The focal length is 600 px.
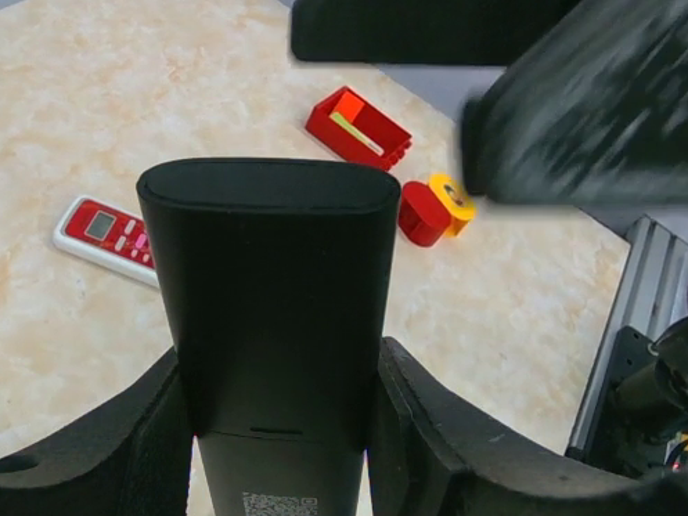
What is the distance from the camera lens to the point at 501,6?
13.3cm

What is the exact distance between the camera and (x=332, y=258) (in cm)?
8.9

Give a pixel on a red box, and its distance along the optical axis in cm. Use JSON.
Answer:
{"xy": [359, 129], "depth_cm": 68.6}

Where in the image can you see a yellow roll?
(454, 199)

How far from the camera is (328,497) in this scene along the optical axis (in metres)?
0.135

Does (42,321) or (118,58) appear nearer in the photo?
(42,321)

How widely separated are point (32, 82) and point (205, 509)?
431mm

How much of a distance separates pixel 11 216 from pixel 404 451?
18.52 inches

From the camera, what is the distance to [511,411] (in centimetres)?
54.3

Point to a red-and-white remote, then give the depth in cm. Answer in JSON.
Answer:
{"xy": [105, 234], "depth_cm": 46.9}

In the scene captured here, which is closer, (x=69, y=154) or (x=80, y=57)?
(x=69, y=154)

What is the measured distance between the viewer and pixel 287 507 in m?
0.137

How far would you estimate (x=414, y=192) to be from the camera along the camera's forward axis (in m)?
0.619

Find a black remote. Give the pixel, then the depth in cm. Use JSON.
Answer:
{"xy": [272, 314], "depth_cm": 9.6}

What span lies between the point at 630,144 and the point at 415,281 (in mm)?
529

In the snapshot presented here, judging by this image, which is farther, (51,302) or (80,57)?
(80,57)

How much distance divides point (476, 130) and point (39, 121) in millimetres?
566

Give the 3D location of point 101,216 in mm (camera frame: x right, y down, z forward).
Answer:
(-200, -34, 477)

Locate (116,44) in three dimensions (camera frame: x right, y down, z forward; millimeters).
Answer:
(-246, -231, 631)

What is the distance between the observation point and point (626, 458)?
0.538 meters

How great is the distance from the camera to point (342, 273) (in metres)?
0.092
